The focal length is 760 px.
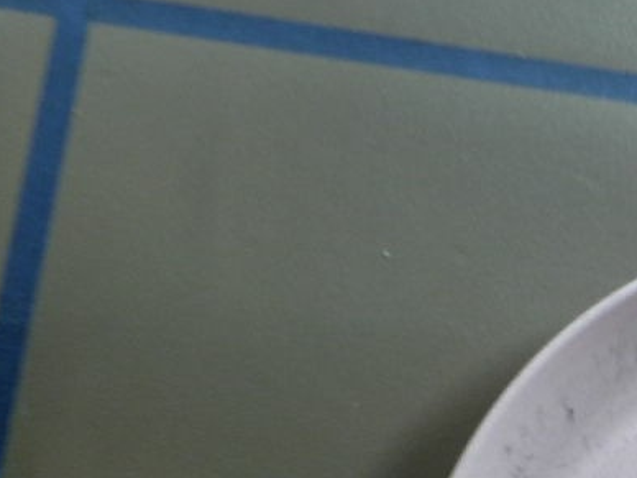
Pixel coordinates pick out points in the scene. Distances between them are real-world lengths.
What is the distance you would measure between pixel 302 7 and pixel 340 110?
3.4cm

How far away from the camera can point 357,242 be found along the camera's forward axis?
220mm

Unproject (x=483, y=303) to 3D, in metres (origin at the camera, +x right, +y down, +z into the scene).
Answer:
(0.048, 0.018, 0.218)

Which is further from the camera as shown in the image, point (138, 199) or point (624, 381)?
point (138, 199)

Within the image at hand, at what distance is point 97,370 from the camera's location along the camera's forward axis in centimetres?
20.9

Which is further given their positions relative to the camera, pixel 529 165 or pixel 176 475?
pixel 529 165

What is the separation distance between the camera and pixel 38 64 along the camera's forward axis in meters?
0.23

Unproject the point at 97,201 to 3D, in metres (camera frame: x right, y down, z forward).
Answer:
(-0.062, -0.011, 0.219)

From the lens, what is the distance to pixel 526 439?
0.620 ft

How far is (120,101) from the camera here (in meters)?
0.23

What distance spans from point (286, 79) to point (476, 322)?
0.09 meters

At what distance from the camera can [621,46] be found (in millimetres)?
237

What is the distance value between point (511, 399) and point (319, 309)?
2.38 inches

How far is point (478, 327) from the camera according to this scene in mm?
217

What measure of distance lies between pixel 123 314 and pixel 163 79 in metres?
0.07

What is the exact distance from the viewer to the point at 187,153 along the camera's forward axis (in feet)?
0.73

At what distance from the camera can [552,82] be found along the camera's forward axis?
9.17 inches

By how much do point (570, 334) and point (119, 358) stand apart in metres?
0.12

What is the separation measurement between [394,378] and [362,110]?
0.260ft

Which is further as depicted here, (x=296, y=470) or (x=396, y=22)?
(x=396, y=22)

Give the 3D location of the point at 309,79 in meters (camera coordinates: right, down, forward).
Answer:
(-0.003, -0.047, 0.229)
